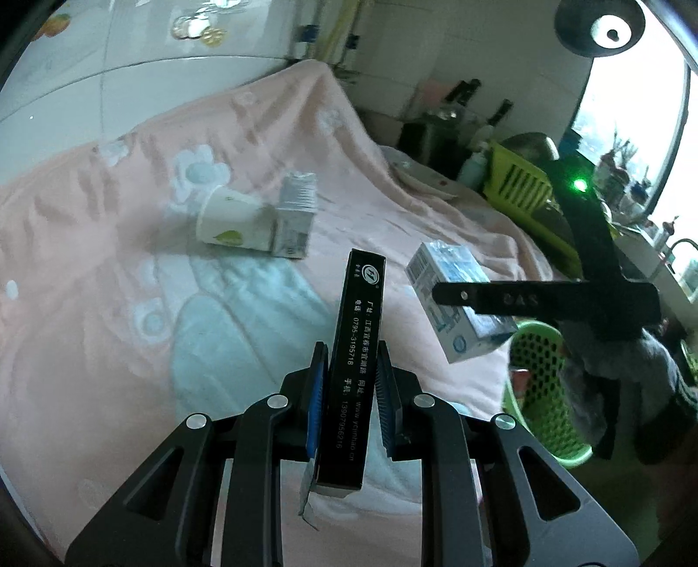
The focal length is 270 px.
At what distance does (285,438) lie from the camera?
0.220 feet

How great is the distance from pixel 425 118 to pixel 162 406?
0.816 m

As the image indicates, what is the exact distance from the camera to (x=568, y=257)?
52.0cm

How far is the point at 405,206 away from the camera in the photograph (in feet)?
1.531

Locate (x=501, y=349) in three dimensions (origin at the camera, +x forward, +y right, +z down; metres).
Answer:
(0.281, 0.181, 0.081)

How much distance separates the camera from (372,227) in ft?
1.294

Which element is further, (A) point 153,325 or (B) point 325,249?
(B) point 325,249

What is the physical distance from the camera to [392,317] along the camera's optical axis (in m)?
0.282

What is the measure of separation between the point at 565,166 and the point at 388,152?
54.8cm

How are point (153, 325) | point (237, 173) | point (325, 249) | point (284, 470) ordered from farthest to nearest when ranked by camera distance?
point (237, 173) > point (325, 249) > point (153, 325) > point (284, 470)

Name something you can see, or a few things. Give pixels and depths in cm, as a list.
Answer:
- black box (356,371): 10.9 cm

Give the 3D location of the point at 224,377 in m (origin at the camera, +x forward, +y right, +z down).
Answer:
(0.191, -0.102, 0.078)

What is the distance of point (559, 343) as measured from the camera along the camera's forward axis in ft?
1.281

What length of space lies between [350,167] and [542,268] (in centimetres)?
42.3

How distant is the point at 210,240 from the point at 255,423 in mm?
255

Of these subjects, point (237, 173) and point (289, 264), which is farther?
point (237, 173)

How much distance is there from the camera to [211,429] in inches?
2.47

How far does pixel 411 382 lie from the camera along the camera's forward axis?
0.304ft
